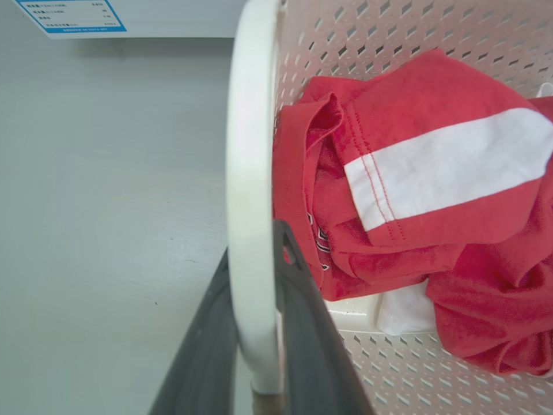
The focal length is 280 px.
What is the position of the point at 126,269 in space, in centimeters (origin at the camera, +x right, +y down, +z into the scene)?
(-12.4, 5.2, 22.4)

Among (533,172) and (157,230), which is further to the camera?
(157,230)

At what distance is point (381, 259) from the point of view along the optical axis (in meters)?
0.17

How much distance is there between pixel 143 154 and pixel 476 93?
0.779ft

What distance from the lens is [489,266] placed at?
0.16 meters

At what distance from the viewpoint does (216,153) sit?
24.8cm

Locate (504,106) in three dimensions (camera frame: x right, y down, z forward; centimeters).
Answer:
(10.8, -4.8, 13.6)

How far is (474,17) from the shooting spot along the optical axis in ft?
0.53

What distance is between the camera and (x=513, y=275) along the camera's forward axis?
0.523 feet

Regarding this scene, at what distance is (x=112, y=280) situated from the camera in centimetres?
22.0

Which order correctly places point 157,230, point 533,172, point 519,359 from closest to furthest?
point 533,172
point 519,359
point 157,230

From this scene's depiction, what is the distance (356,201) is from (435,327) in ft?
0.37

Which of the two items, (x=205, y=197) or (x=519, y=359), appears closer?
(x=519, y=359)

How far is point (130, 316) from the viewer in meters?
0.22

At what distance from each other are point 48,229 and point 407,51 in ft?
0.98

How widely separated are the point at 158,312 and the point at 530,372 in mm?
260

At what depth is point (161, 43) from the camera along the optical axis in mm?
256

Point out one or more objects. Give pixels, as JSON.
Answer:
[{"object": "white handle", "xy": [248, 173]}, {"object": "blue-edged label", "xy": [74, 15]}]
